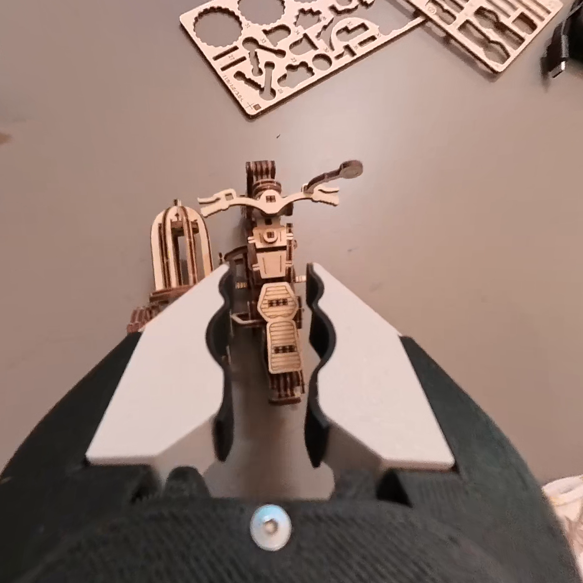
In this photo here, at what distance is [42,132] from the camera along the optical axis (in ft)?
0.680

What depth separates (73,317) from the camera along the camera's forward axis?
188 mm

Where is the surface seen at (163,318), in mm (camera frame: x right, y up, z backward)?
(-38, -8, -97)

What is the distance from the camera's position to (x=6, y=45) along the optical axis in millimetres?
215

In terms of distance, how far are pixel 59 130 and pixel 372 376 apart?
244mm

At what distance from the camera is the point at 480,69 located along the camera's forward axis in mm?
254

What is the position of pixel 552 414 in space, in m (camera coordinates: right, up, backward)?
(0.155, -0.074, -0.210)

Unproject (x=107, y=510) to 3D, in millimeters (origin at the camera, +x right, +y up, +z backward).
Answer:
(-30, -36, -53)

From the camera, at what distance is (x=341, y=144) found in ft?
0.754

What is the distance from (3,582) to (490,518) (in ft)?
0.242

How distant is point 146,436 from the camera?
0.065m

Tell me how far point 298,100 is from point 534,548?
249 mm

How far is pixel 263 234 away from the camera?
6.16 inches

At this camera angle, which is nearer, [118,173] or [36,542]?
[36,542]

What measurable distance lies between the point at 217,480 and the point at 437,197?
22.0cm

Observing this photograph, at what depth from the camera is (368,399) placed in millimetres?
75

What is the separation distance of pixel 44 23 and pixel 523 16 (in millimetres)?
344

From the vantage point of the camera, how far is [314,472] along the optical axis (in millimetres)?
187

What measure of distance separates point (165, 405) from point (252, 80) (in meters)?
0.230
